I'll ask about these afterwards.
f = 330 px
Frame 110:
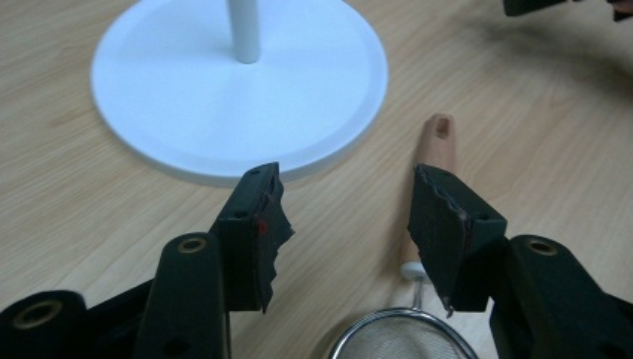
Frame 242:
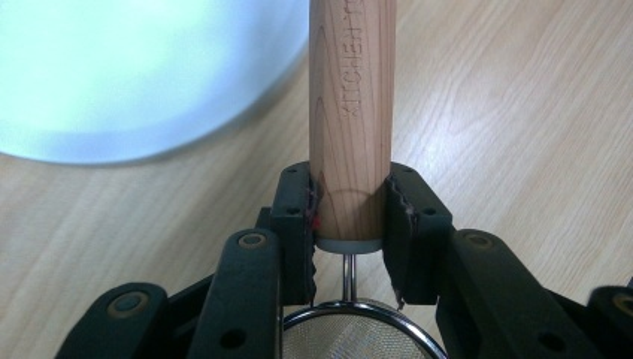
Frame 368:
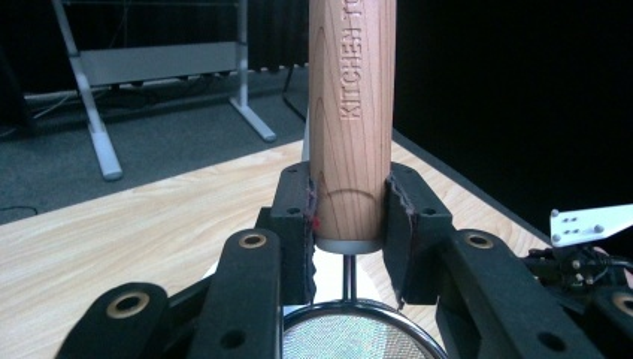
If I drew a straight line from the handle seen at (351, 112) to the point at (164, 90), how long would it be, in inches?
85.9 inches
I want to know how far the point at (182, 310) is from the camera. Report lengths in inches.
2.6 inches
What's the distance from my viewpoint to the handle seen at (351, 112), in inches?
3.5 inches
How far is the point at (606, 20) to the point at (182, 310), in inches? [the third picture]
44.7 inches
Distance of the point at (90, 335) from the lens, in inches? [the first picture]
2.4 inches
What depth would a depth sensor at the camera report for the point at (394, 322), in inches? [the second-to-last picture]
3.3 inches
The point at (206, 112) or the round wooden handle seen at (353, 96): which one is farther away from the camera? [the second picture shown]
the point at (206, 112)
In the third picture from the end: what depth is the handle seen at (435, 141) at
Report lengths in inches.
8.2 inches
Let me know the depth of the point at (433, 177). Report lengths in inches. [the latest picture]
23.8 inches
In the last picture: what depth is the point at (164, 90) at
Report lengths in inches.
78.1 inches
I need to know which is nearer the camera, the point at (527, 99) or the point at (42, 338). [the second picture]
the point at (42, 338)
